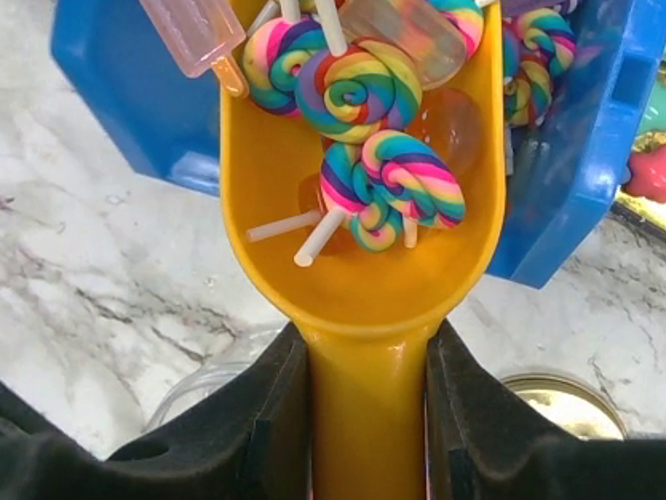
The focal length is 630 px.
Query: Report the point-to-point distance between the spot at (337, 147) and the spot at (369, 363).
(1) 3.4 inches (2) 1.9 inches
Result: 2
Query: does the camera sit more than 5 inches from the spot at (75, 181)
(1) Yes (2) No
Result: 1
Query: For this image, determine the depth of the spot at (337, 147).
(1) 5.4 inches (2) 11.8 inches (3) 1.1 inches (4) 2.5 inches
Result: 1
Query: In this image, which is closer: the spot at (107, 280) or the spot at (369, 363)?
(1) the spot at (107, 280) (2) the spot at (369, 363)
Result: 2
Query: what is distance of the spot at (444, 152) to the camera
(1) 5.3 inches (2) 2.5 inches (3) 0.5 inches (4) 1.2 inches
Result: 1
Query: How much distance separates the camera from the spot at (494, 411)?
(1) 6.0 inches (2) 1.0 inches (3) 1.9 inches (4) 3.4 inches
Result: 4
